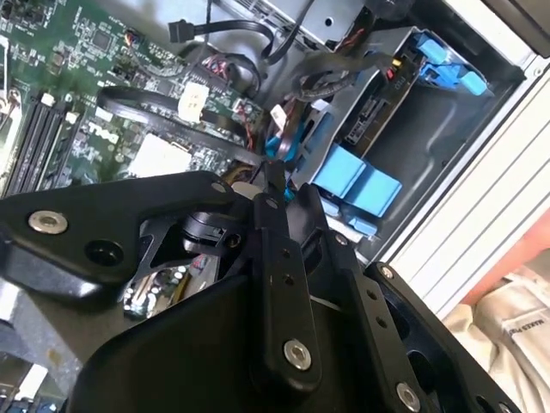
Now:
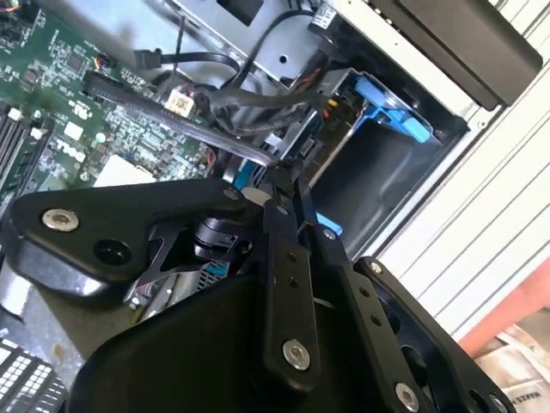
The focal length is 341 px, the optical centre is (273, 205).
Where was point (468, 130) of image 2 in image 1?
[525, 79]
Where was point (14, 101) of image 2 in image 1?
[42, 86]
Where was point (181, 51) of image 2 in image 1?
[211, 20]
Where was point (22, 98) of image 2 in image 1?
[50, 82]
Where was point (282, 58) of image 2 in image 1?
[327, 21]
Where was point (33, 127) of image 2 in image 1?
[67, 112]
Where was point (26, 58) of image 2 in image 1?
[50, 39]
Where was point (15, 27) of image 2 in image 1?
[35, 7]
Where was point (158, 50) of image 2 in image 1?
[183, 21]
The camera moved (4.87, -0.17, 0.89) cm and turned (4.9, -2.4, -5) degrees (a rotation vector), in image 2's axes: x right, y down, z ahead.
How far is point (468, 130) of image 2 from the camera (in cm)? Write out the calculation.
Same point in image 1: (525, 79)
Lens distortion: small
With the camera's turn undone = (525, 79) rotated by (-4.9, 2.4, 5) degrees = (550, 131)
Parallax in x = 550 - 468 = 82 px
Pixels from centre = 550 - 273 = 277 px
Depth = (focal length · move right - pixels from centre · move ahead) / parallax = (341 · 4.87 - 277 · 0.89) / 82 = (1660.67 - 246.53) / 82 = 1414.14 / 82 = 17.2 cm
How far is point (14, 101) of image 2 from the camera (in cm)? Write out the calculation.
Same point in image 1: (42, 86)
Lens distortion: small
With the camera's turn undone = (42, 86) rotated by (-4.9, 2.4, 5) degrees = (77, 103)
Parallax in x = 77 - 14 = 63 px
Pixels from centre = 77 - 273 = -196 px
Depth = (focal length · move right - pixels from centre · move ahead) / parallax = (341 · 4.87 - (-196) · 0.89) / 63 = (1660.67 - (-174.44)) / 63 = 1835.11 / 63 = 29.1 cm
